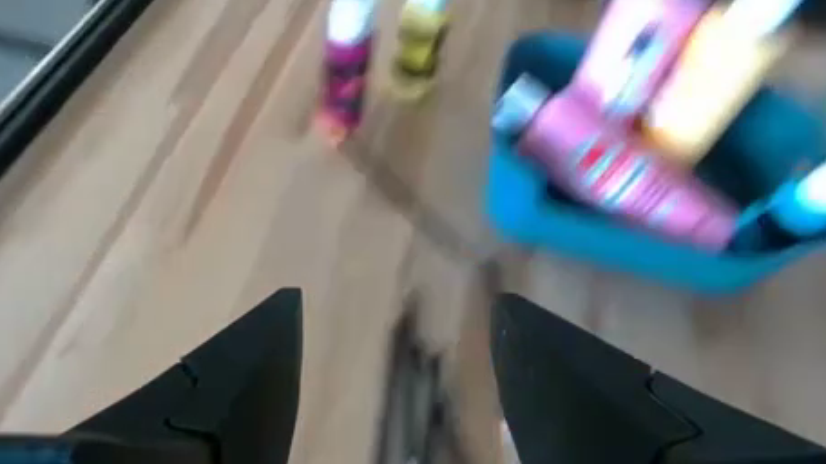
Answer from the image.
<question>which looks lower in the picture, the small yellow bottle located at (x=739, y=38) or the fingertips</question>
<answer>In the picture, the fingertips appear lower than the small yellow bottle located at (x=739, y=38).</answer>
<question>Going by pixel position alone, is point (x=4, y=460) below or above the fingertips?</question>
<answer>In the picture, point (x=4, y=460) is below the fingertips.</answer>
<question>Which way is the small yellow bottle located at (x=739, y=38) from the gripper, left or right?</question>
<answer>I'd say right.</answer>
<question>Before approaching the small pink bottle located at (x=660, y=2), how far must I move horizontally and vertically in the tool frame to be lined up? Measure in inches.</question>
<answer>To line the gripper up with the small pink bottle located at (x=660, y=2) in its own frame, it should move 6.6 inches right and 2.4 inches up.</answer>
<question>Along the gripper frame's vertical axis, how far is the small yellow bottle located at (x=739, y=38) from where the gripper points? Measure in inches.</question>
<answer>The gripper's vertical error to the small yellow bottle located at (x=739, y=38), expressed in its own frame, is 1.7 inches up.</answer>
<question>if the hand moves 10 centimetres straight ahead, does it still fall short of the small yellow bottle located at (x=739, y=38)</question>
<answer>yes</answer>
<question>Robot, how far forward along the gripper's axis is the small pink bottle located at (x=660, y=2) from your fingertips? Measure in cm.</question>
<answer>The small pink bottle located at (x=660, y=2): 26.0 centimetres.</answer>
